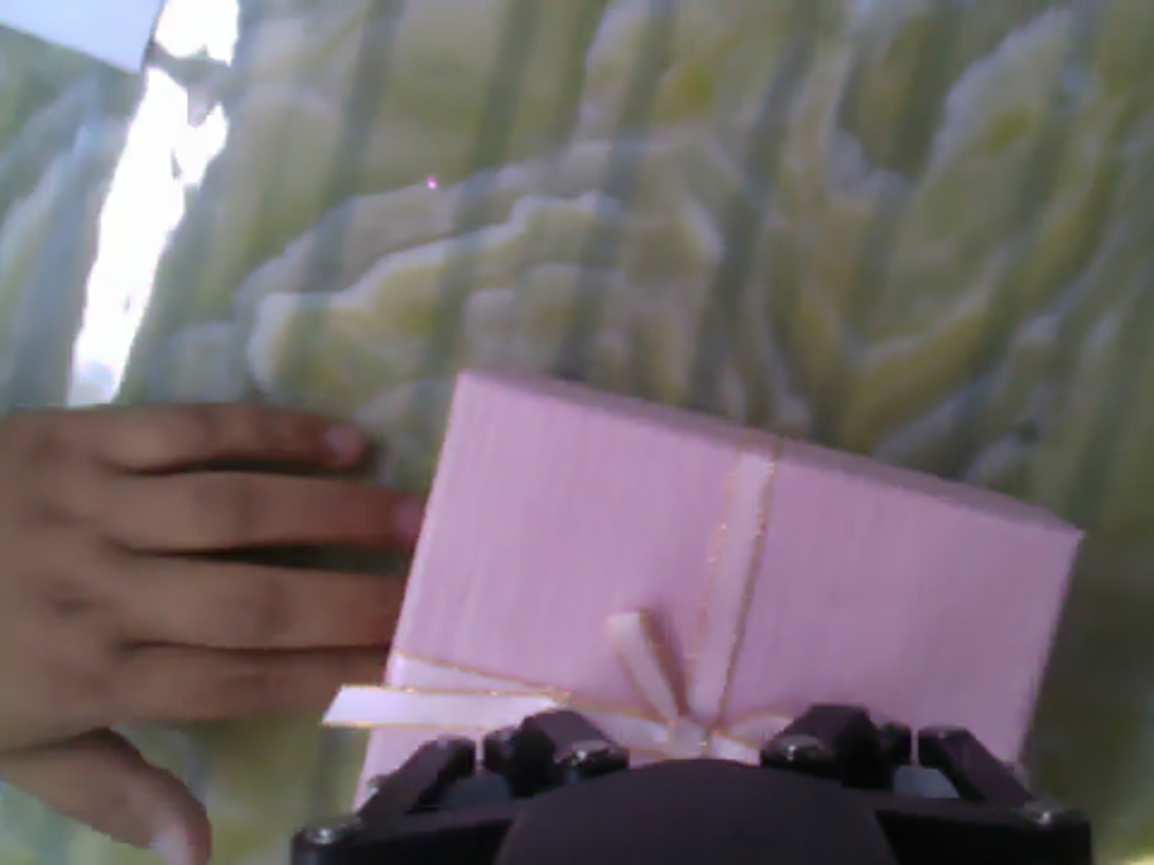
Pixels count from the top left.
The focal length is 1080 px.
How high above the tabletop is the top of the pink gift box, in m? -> around 0.083 meters
